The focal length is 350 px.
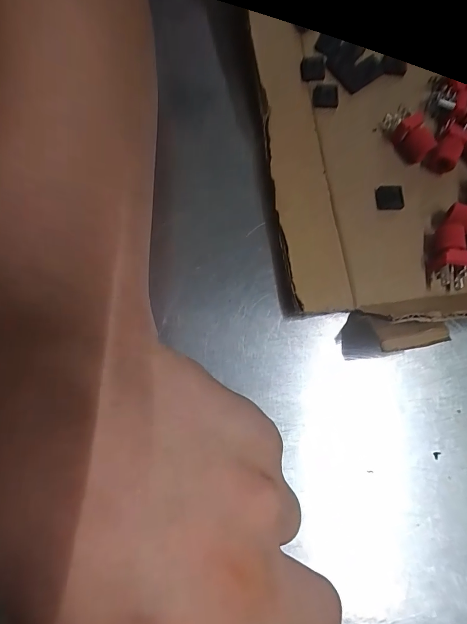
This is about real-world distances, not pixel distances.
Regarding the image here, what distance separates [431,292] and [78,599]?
19.7 cm

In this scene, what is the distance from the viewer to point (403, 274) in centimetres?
19.7

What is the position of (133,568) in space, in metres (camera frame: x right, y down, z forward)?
(-0.024, 0.062, 0.086)

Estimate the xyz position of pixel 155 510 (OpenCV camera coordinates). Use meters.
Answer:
(-0.020, 0.050, 0.090)

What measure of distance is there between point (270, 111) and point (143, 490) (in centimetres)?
20.6

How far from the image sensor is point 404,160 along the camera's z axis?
210 mm

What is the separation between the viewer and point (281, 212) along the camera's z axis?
0.263 metres

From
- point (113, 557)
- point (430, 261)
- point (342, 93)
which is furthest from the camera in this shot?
point (342, 93)

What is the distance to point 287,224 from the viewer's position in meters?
0.273

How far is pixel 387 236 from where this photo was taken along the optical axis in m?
0.201

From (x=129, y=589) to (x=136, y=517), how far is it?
1.6 centimetres

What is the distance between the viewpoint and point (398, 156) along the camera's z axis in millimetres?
211

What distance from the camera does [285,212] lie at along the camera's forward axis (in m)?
0.266

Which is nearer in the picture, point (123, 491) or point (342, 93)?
point (123, 491)

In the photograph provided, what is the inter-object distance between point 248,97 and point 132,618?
0.880ft

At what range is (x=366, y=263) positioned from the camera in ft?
0.645

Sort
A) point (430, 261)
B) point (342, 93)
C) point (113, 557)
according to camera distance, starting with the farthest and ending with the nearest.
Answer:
1. point (342, 93)
2. point (430, 261)
3. point (113, 557)

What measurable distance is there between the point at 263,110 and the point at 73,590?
0.223 meters

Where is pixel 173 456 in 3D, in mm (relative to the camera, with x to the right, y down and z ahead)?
(-17, 39, 97)

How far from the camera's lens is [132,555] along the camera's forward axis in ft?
0.282

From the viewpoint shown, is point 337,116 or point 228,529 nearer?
point 228,529

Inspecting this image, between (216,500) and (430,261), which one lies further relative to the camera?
(430,261)

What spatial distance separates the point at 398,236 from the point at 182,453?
0.169m
